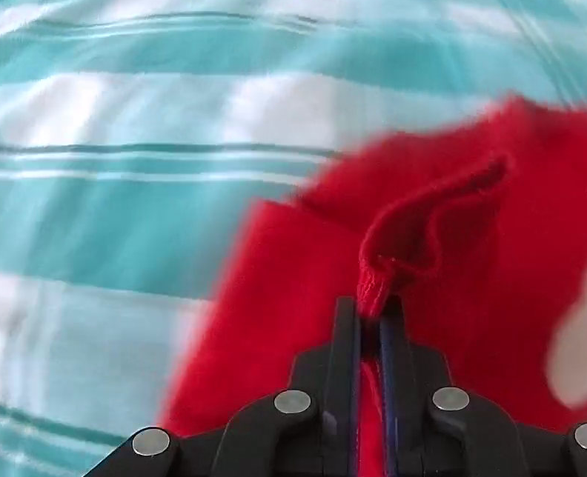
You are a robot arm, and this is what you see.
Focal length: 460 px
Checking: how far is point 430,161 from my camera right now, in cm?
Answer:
26.9cm
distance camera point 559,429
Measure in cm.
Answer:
18.1cm
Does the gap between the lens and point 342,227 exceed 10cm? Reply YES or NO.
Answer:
YES
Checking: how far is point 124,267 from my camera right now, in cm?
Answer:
23.8cm
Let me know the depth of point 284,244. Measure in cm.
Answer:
21.7cm
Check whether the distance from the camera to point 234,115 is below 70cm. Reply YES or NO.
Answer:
YES
